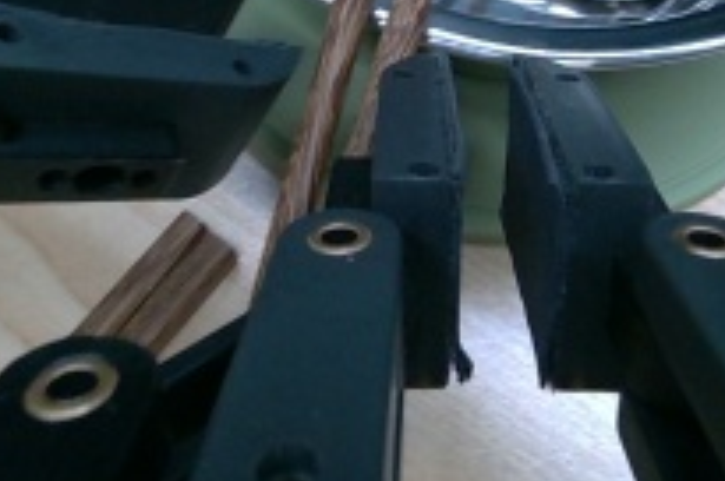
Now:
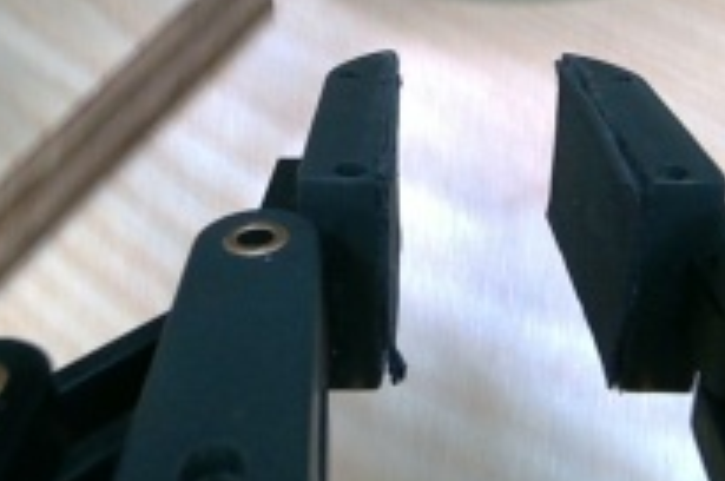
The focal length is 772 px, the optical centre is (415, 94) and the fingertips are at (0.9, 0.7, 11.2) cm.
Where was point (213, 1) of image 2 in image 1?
[180, 246]
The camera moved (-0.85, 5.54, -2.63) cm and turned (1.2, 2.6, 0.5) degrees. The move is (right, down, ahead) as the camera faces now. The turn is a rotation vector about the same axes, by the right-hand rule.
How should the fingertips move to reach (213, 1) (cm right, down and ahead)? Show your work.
In image 1: (180, 246)
Lens distortion: small
With the camera's turn undone = (180, 246) rotated by (-1.2, -2.6, -0.5) degrees = (141, 268)
Parallax in y = 268 - 1 = 267 px
Pixels from centre = 268 - 94 = 174 px
Depth = (focal length * move down - pixels from centre * move ahead) / parallax = (772 * 5.54 - 174 * (-2.63)) / 267 = (4276.88 - (-457.62)) / 267 = 4734.5 / 267 = 17.7 cm
Right of the camera = (x - centre x) * depth / focal length = (213 - 415) * 17.7 / 772 = -4.6 cm
Down from the camera = (y - centre y) * depth / focal length = (1 - 94) * 17.7 / 772 = -2.1 cm
From the fingertips = (right, down, depth) - fingertips = (-4.6, -2.1, 17.7) - (0.9, 0.7, 11.2) = (-5.5, -2.8, 6.5) cm
Between the fingers? no
